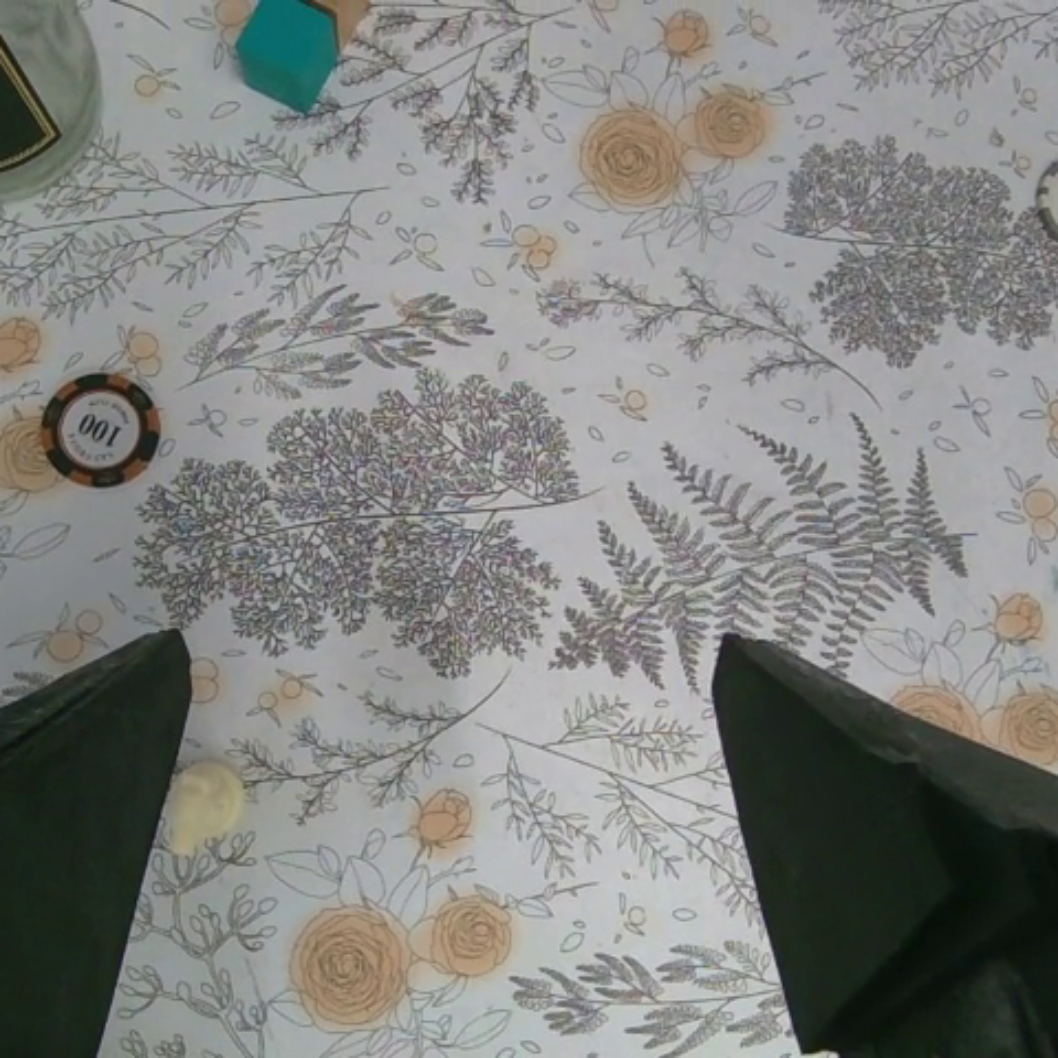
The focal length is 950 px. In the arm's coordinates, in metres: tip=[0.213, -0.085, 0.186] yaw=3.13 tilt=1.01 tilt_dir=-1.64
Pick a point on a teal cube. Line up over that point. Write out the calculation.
Teal cube: pixel (305, 45)
Where the gripper would land: (412, 666)
Gap right in the image ≈ -0.039 m
Gap up in the image ≈ 0.209 m
Image right, in the arm's axes = (cos(yaw), sin(yaw)) = (cos(3.13), sin(3.13)) = (-1.000, 0.012)
Image up, in the arm's axes = (-sin(yaw), cos(yaw)) = (-0.012, -1.000)
Move = gap right × image right + gap up × image up = -0.039 × (-1.000, 0.012) + 0.209 × (-0.012, -1.000) = (0.036, -0.209) m
New position = tip + move = (0.213, -0.085) + (0.036, -0.209) = (0.249, -0.294) m
Distance to move = √(0.036² + (-0.209)²) = 0.212 m
Already lined up (within 0.02 m)? 0.212 ≥ 0.02, so no
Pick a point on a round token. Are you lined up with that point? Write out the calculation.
Round token: pixel (98, 417)
Where the gripper would land: (412, 666)
Gap right in the image ≈ -0.108 m
Gap up in the image ≈ 0.084 m
Image right, in the arm's axes = (cos(yaw), sin(yaw)) = (cos(3.13), sin(3.13)) = (-1.000, 0.012)
Image up, in the arm's axes = (-sin(yaw), cos(yaw)) = (-0.012, -1.000)
Move = gap right × image right + gap up × image up = -0.108 × (-1.000, 0.012) + 0.084 × (-0.012, -1.000) = (0.107, -0.085) m
New position = tip + move = (0.213, -0.085) + (0.107, -0.085) = (0.320, -0.170) m
Distance to move = √(0.107² + (-0.085)²) = 0.137 m
Lined up (within 0.02 m)? 0.137 ≥ 0.02, so no
